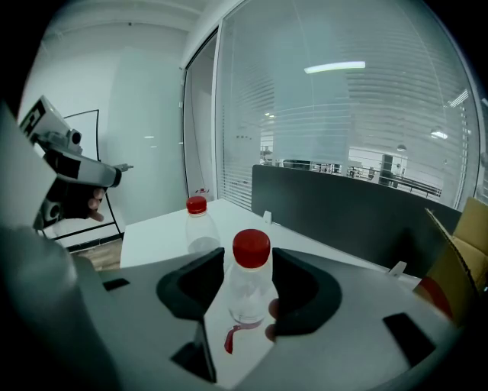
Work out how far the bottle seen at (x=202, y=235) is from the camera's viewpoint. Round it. 0.17 m
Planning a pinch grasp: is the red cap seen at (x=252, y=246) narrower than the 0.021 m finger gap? no
